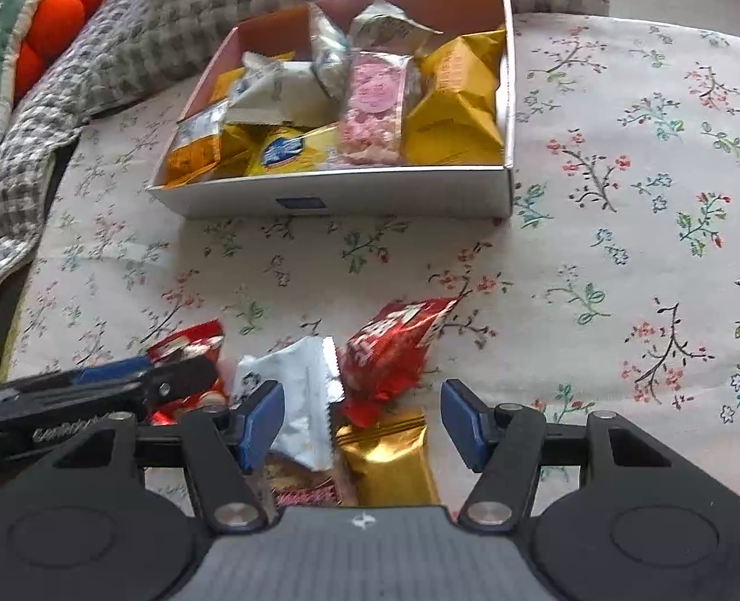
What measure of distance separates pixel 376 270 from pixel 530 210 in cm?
9.5

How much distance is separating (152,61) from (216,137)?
0.238 m

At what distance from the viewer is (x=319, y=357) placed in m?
0.199

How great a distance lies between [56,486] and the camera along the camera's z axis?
0.053 m

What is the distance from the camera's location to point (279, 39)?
33.6cm

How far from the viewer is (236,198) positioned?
266mm

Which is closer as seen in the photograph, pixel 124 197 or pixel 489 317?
pixel 489 317

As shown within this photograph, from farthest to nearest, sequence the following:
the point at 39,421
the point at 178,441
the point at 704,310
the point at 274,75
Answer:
the point at 274,75 > the point at 704,310 > the point at 39,421 > the point at 178,441

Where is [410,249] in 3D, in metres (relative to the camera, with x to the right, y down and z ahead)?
(0.023, -0.029, 0.241)

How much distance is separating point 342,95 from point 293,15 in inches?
5.72

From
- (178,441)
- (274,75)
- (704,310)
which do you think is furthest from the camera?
(274,75)

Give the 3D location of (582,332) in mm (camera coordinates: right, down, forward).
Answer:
(107, 17, 197)

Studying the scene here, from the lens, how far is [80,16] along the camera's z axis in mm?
473

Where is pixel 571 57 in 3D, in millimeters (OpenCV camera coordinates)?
(151, -179, 256)

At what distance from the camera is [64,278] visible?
13.65 inches

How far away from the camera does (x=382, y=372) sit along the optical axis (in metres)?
0.190

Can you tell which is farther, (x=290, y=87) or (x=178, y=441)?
(x=290, y=87)

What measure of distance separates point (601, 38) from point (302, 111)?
242 millimetres

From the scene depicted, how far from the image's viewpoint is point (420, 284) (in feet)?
0.763

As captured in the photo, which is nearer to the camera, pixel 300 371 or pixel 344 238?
pixel 300 371

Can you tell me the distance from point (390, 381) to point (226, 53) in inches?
12.85

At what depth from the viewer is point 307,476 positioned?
18.7 centimetres

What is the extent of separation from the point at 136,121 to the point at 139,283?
220 mm
